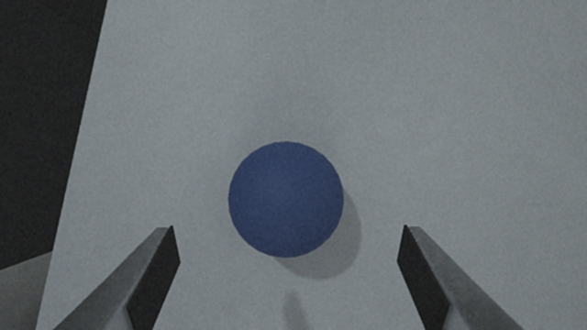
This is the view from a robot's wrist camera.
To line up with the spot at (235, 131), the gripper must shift left.
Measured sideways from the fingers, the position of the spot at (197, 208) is 64 millimeters left.
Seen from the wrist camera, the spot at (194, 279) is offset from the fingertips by 67 millimeters left.
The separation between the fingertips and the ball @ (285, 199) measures 36 millimeters.
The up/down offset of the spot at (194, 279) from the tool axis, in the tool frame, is 92 millimeters down.
